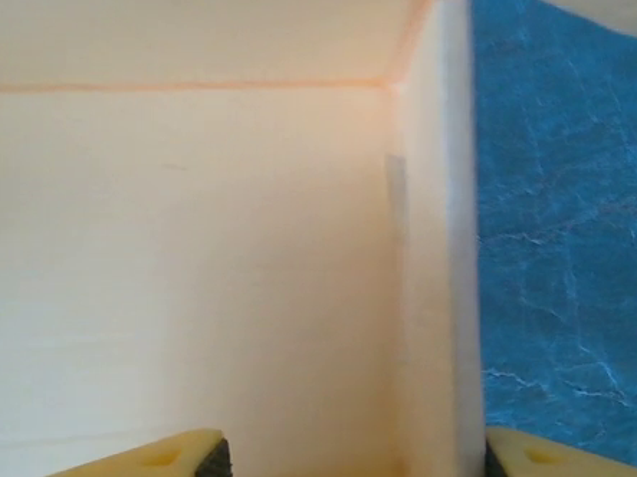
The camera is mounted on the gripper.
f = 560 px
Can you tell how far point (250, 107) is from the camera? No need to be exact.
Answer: By my estimate, point (250, 107) is 13 centimetres from the camera.
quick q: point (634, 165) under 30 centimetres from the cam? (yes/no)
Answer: yes
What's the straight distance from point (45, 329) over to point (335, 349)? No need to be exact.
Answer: The distance of point (45, 329) from point (335, 349) is about 6 centimetres.
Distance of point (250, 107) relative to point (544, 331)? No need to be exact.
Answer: Taking depth into account, point (544, 331) and point (250, 107) are 13 centimetres apart.
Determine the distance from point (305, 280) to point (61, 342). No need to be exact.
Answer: Between point (305, 280) and point (61, 342), the distance is 5 centimetres.
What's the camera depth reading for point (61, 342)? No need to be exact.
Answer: The camera is separated from point (61, 342) by 12 centimetres.
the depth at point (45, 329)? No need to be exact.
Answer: Measured from the camera, point (45, 329) is 12 centimetres away.
